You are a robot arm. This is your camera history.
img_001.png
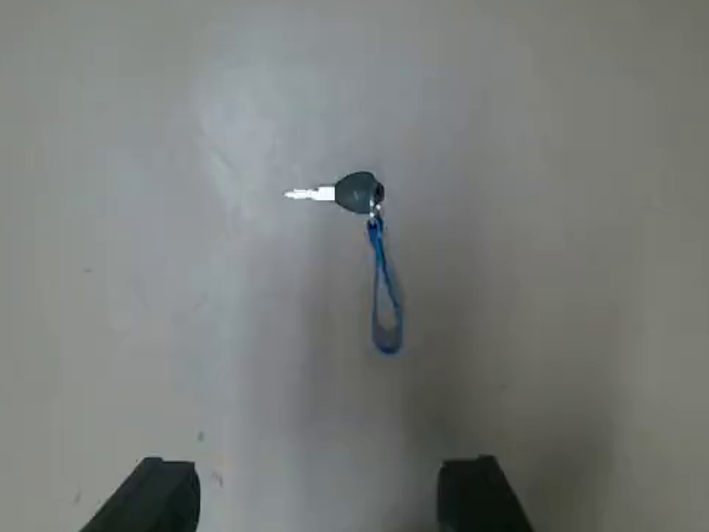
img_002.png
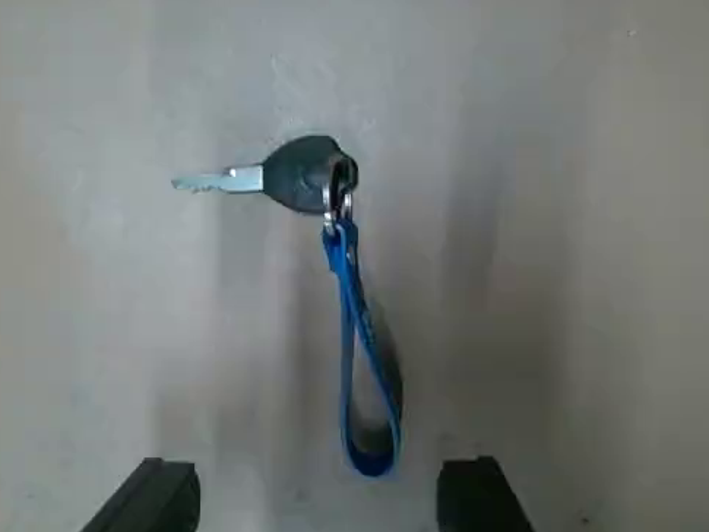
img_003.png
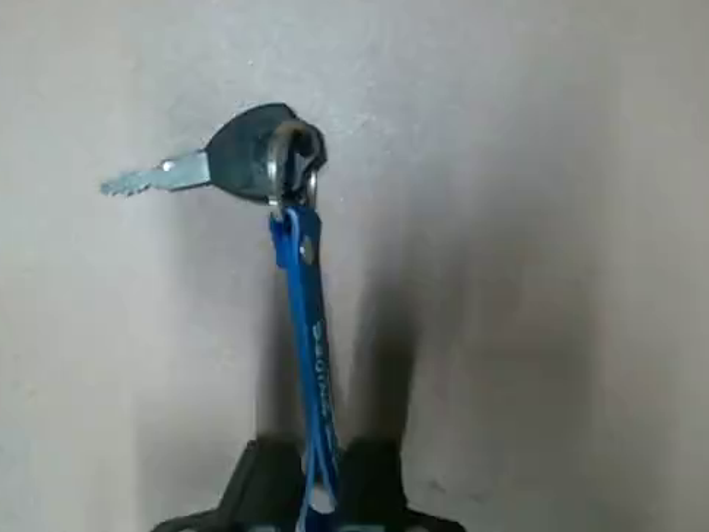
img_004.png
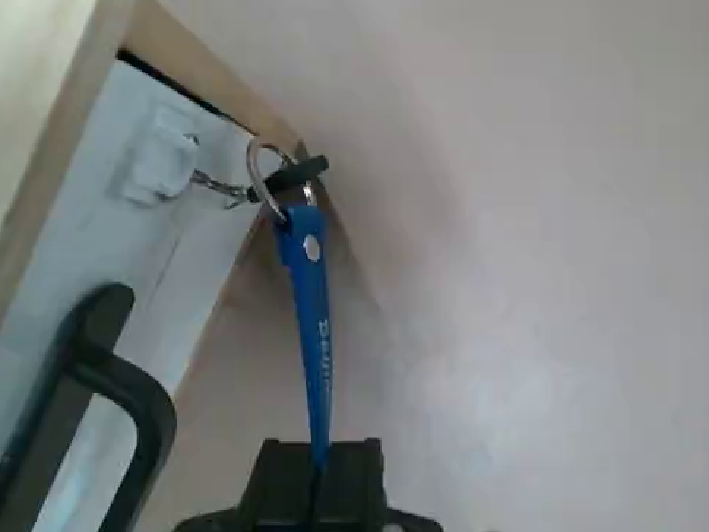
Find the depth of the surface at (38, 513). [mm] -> 169 mm
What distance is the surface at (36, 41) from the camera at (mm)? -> 98 mm
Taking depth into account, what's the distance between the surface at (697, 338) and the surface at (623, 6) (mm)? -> 175 mm
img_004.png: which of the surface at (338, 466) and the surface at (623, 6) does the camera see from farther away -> the surface at (623, 6)
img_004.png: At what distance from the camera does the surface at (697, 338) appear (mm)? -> 295 mm
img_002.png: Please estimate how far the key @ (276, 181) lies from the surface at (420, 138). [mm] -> 55 mm
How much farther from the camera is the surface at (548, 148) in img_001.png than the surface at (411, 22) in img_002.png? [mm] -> 181 mm
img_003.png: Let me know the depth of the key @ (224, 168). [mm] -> 160 mm
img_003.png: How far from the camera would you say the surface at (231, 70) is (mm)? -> 168 mm
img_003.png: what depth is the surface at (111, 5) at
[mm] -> 166 mm
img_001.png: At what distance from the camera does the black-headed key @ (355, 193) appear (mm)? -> 384 mm
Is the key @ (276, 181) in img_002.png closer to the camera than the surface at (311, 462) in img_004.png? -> no
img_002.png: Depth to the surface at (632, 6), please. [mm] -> 208 mm
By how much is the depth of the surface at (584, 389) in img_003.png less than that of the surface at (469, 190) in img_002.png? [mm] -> 37 mm
